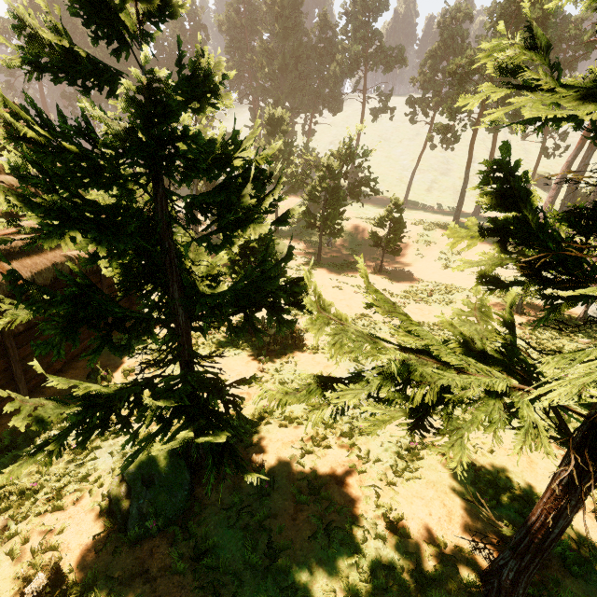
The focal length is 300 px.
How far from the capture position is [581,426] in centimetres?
320

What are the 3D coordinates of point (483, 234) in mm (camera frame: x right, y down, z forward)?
(2801, -967, 4516)

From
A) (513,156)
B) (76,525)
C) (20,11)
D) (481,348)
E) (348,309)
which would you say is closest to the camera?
(20,11)

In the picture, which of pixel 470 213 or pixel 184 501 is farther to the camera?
pixel 470 213

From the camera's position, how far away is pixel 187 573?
487cm

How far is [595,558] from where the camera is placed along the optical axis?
536cm

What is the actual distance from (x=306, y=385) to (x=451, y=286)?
21.0 metres

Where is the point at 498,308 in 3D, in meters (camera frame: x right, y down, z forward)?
(11.45, 0.56, 17.08)

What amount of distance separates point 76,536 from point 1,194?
594 centimetres

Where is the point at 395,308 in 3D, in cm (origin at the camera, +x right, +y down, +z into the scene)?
(128, 13, 395)

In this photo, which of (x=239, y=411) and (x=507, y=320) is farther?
(x=507, y=320)

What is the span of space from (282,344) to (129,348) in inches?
347

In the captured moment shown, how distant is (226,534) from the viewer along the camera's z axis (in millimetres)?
5445

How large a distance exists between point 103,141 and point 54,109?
11122cm

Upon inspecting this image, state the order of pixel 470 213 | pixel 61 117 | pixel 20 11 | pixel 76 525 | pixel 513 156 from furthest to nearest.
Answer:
pixel 513 156 > pixel 470 213 > pixel 76 525 > pixel 61 117 > pixel 20 11

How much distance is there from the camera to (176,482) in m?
5.98

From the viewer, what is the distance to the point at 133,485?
18.8ft

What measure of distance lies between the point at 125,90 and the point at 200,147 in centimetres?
83

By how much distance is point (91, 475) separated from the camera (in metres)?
6.40

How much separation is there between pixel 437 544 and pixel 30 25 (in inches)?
366

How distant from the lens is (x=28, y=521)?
552 cm

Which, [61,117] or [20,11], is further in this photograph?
[61,117]

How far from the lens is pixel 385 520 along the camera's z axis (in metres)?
5.66
